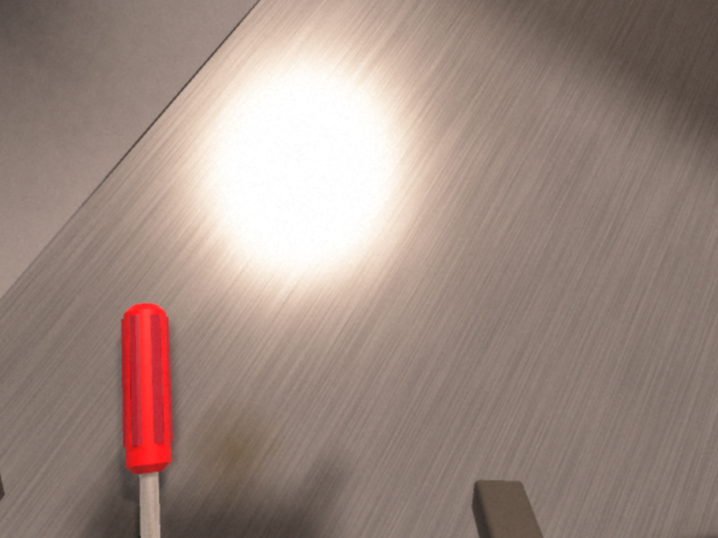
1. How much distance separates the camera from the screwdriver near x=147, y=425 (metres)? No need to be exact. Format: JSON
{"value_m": 0.21}
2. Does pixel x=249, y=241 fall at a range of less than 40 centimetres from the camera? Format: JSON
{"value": true}
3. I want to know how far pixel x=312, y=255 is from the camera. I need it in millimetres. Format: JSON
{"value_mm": 256}
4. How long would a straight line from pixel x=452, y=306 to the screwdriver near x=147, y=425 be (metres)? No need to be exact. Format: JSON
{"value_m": 0.14}
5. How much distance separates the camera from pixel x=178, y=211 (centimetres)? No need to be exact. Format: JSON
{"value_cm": 25}
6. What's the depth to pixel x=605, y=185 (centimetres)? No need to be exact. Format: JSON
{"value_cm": 30}
